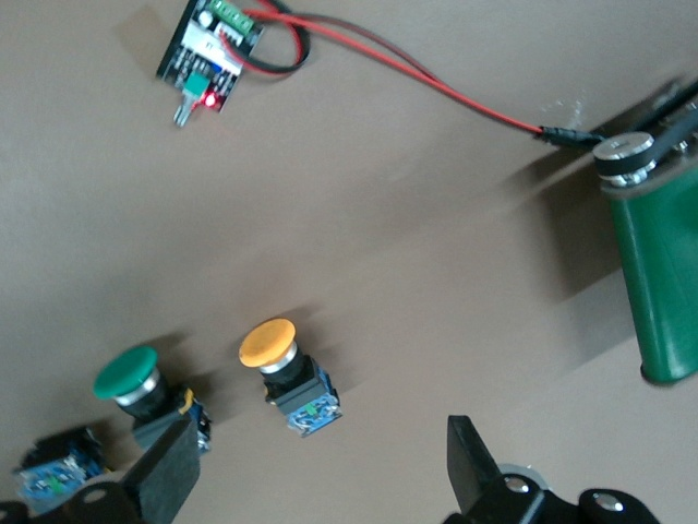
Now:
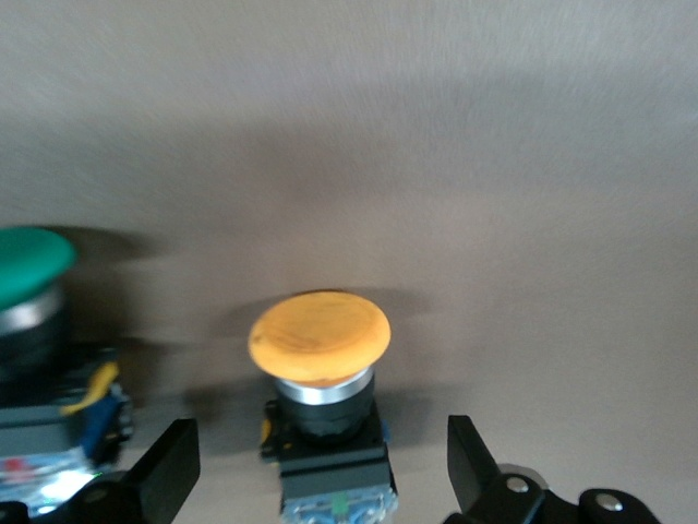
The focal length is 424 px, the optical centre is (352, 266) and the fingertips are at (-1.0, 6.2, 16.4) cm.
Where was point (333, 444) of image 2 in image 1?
[293, 384]
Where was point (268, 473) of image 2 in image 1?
[272, 407]
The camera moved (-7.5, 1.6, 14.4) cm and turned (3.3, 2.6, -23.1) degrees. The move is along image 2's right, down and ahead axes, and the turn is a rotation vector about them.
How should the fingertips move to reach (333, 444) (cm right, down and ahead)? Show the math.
Match in image 1: (293, 384)
Lens distortion: small
Corrected for the turn = (293, 384) rotated by (-3.3, -2.6, 23.1) degrees = (225, 374)
Parallax in x = 225 - 333 = -108 px
Pixels from centre = 225 - 352 = -127 px
Depth = (focal length · move right - pixels from centre · move ahead) / parallax = (424 · (-7.5) - (-127) · 14.4) / (-108) = (-3180 - (-1828.8)) / (-108) = -1351.2 / (-108) = 12.5 cm
Right of the camera = (x - centre x) · depth / focal length = (333 - 352) · 12.5 / 424 = -0.6 cm
Down from the camera = (y - centre y) · depth / focal length = (444 - 266) · 12.5 / 424 = 5.2 cm
From the fingertips = (right, down, depth) - fingertips = (-0.6, 5.2, 12.5) - (-1.0, 6.2, 16.4) = (0.4, -1.0, -3.9) cm
Is that point where the fingertips would close? maybe
